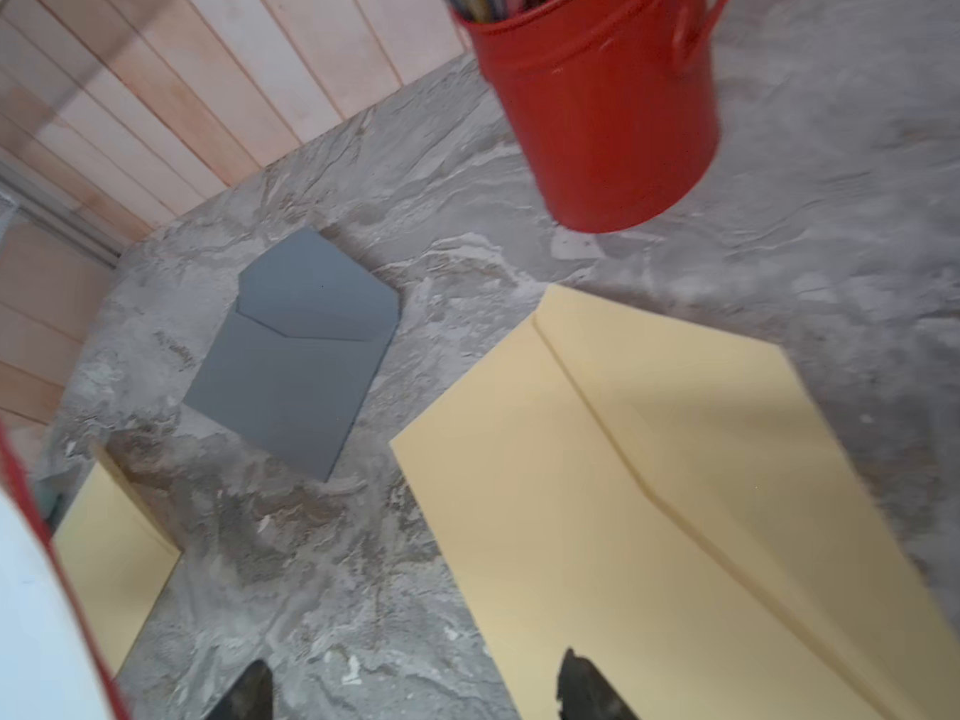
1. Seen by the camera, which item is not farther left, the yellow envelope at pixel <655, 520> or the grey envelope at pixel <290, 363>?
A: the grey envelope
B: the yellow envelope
B
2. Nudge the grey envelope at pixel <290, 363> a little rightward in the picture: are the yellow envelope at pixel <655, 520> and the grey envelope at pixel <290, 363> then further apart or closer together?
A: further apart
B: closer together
B
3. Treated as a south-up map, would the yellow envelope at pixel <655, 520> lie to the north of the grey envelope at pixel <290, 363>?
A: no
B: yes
B
